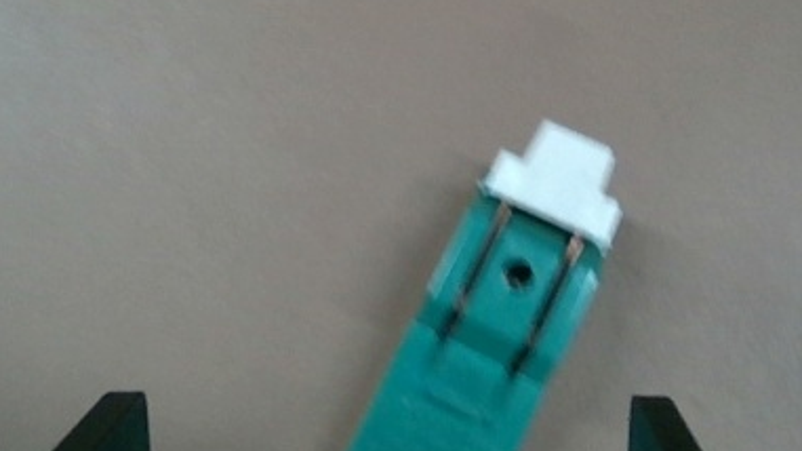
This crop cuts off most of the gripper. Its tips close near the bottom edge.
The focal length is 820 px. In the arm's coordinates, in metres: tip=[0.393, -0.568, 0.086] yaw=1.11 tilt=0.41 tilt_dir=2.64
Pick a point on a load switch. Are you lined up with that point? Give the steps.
Load switch: pixel (474, 416)
Where the gripper would land: (400, 431)
Error right in the picture ≈ 0.021 m
Error up in the picture ≈ 0.004 m
Picture right, in the arm's axes = (cos(yaw), sin(yaw)) = (cos(1.11), sin(1.11)) = (0.445, 0.896)
Picture up, in the arm's axes = (-sin(yaw), cos(yaw)) = (-0.896, 0.445)
Move = error right · picture right + error up · picture up = 0.021 · (0.445, 0.896) + 0.004 · (-0.896, 0.445) = (0.006, 0.021) m
New position = tip + move = (0.393, -0.568) + (0.006, 0.021) = (0.399, -0.547) m
Length of the move = √(0.006² + 0.021²) = 0.022 m
Lined up (within 0.02 m)? 0.022 ≥ 0.02, so no
